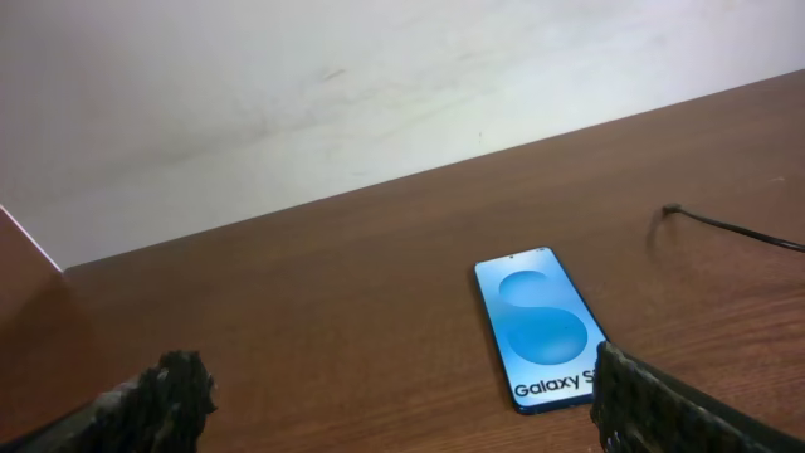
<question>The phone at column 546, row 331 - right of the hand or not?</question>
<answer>Yes.</answer>
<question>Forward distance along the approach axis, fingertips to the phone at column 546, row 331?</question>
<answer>Around 16.6 cm forward.</answer>
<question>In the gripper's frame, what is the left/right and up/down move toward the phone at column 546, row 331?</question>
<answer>Move 10.6 cm right and 13.0 cm down.</answer>
